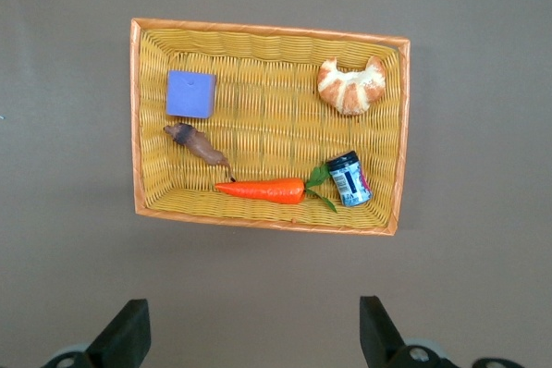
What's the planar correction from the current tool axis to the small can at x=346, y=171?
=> The offset is 114 millimeters to the right and 18 millimeters up.
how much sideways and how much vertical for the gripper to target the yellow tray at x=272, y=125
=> 3 millimeters to the right and 87 millimeters up.
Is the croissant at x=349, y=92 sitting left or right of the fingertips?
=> I'm going with right.
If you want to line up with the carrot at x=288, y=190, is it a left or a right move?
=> I'd say right.
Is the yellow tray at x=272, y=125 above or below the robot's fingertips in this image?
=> The yellow tray at x=272, y=125 appears above the robot's fingertips in the image.
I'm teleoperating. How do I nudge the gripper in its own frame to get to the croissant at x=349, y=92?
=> The hand-frame displacement from the fingertips to the croissant at x=349, y=92 is 116 millimeters to the right, 134 millimeters up and 368 millimeters forward.
